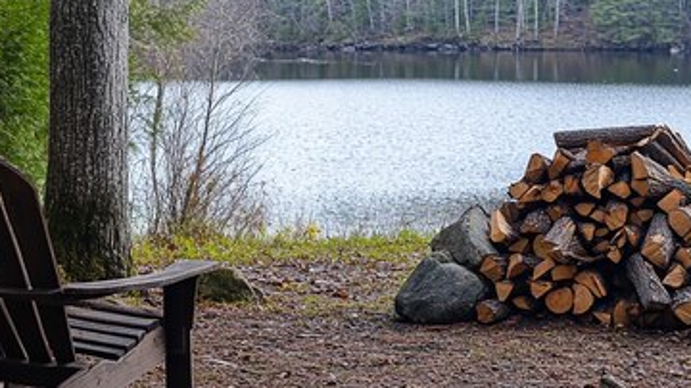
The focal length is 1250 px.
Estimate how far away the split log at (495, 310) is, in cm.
615.2
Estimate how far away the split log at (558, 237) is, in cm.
613.3
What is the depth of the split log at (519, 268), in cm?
620.3
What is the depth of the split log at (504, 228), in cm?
636.3
